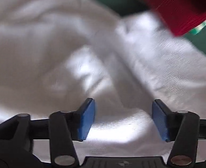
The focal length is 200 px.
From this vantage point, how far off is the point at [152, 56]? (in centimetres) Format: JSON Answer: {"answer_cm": 20.3}
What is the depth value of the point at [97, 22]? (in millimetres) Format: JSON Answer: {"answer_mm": 233}
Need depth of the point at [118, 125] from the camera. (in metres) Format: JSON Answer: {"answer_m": 0.168}
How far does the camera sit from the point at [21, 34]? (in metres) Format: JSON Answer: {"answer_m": 0.251}
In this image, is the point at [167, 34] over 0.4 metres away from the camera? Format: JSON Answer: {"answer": false}
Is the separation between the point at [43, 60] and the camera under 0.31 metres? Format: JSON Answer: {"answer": true}
